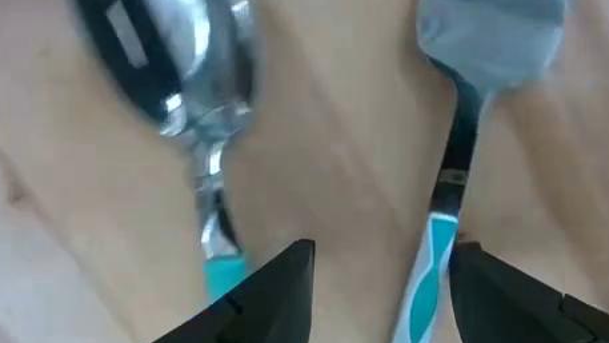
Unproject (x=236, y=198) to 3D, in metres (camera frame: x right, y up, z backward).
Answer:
(-0.017, -0.007, -0.110)

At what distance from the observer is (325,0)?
0.296ft

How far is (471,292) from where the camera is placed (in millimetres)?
87

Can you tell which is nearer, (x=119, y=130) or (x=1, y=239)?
(x=119, y=130)

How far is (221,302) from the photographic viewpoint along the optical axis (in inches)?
2.89

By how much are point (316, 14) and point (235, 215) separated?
0.052 metres

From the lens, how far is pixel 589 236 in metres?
0.090

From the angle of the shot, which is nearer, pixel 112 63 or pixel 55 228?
pixel 112 63

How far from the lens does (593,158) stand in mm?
85

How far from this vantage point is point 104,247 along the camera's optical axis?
0.127m

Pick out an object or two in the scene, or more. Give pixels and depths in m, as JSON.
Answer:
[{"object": "fork", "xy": [485, 19], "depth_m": 0.082}, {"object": "spoon", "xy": [159, 32], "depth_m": 0.094}]

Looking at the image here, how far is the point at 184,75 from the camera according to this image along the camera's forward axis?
0.315ft

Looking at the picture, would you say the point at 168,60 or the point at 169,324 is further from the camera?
the point at 169,324

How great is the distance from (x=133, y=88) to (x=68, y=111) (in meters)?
0.027

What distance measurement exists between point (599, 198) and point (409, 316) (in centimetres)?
5.0

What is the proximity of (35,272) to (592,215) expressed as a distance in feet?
0.501

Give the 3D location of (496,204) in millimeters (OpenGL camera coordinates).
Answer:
(43, -7, -94)

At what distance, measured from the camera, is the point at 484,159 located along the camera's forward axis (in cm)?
9.1
